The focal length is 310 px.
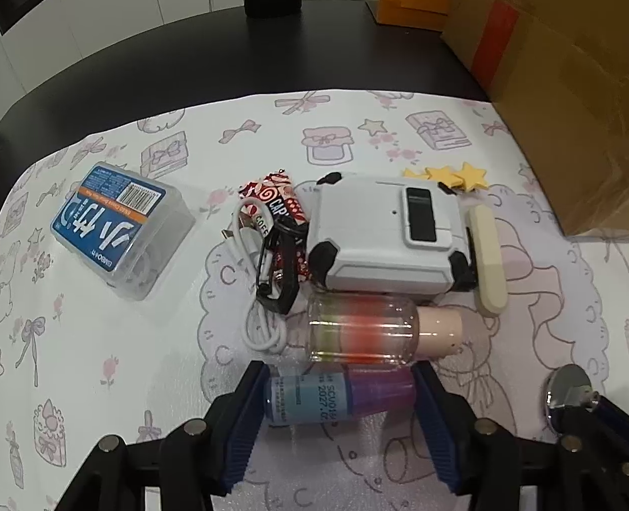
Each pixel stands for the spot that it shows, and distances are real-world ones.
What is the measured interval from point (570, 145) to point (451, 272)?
0.129 m

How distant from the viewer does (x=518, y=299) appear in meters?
0.132

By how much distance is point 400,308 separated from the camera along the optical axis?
11.3cm

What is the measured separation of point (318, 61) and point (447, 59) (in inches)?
5.28

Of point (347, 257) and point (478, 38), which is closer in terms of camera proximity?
point (347, 257)

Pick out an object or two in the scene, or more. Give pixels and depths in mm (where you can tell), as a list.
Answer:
- black carabiner (277,277)
- pink cap (441,331): 105 mm
- patterned mat (82,382): 119 mm
- cream stick (485,261): 132 mm
- white cable (257,328)
- orange carton (408,2)

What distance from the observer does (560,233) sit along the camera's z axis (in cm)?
15.1

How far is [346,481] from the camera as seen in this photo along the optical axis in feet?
0.325

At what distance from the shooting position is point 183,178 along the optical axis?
17.6 centimetres

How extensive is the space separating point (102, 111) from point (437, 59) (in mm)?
342

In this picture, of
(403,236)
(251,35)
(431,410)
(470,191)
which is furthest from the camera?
(251,35)

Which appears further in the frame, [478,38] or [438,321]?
[478,38]

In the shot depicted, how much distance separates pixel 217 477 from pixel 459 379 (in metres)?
0.106

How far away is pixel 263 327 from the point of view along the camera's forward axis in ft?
0.407

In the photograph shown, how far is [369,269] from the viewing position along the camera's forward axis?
107 mm

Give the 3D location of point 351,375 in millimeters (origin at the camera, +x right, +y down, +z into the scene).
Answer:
(13, 43, 104)

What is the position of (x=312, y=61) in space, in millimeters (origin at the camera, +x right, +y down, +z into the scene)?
(-5, -176, 241)

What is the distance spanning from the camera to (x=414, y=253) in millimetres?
105
